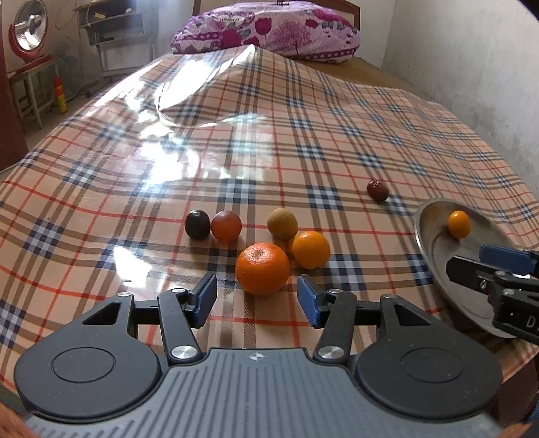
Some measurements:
Prompt: Suppose the picture is rotated 270 degrees counterclockwise. Is the plate near (437,244) then in the bottom or top half?
Response: bottom

Prompt: Which half of the photo should I crop off to remove the part of the plate near (437,244), right or left?
Response: right

